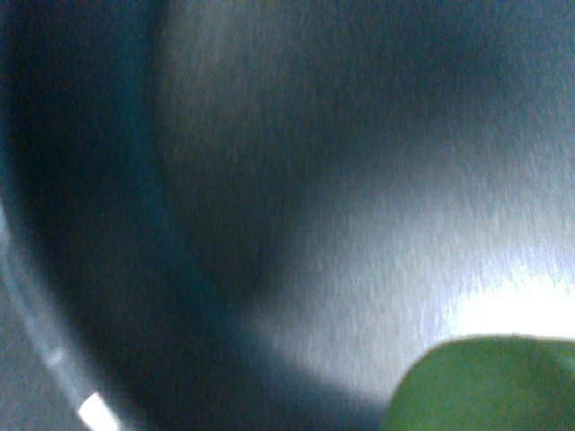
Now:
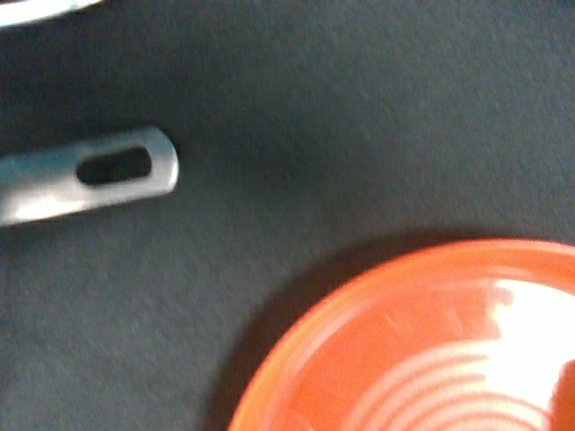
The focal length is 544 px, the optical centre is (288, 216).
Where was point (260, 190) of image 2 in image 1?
out of view
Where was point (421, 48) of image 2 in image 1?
out of view
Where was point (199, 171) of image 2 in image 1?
out of view
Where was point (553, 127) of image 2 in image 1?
out of view
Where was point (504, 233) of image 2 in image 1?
out of view
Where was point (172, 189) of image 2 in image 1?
out of view
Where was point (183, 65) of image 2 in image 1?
out of view
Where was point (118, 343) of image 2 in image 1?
out of view
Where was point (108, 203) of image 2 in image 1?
out of view
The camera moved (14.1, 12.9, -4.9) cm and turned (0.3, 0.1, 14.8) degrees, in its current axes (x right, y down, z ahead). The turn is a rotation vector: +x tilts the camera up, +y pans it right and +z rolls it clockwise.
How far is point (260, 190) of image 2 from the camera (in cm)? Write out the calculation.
In image 1: out of view, so can't triangulate
Depth by eye ~ 19.6 cm
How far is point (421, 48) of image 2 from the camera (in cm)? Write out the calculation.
In image 1: out of view, so can't triangulate
Depth by eye ~ 19.4 cm
